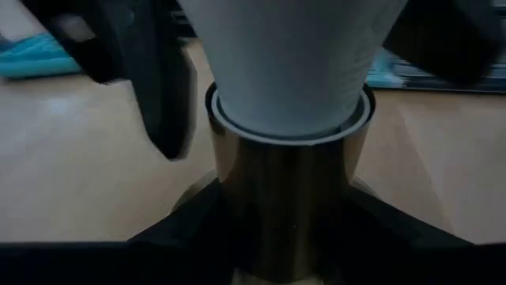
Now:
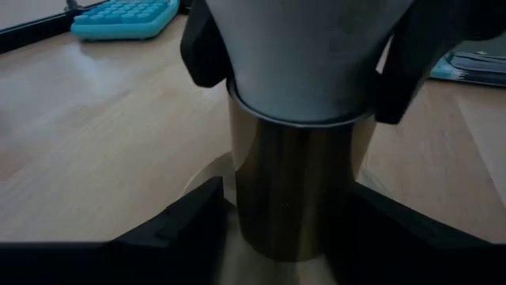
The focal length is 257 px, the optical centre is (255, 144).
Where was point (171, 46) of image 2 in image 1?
hidden
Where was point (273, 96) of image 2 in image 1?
moved
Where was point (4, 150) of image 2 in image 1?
out of view
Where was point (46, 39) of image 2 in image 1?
out of view
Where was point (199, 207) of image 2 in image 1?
on the gripper
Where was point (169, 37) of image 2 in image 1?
hidden
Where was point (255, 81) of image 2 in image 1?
moved
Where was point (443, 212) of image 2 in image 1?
hidden
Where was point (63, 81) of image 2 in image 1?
out of view
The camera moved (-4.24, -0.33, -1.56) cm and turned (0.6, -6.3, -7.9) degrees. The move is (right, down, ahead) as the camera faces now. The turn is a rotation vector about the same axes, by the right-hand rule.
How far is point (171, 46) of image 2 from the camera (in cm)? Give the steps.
Match in image 1: hidden, so can't triangulate
Depth by eye ≈ 29.7 cm
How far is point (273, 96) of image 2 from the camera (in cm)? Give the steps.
Match in image 1: it moved, so can't triangulate
Depth by eye ≈ 5.7 cm
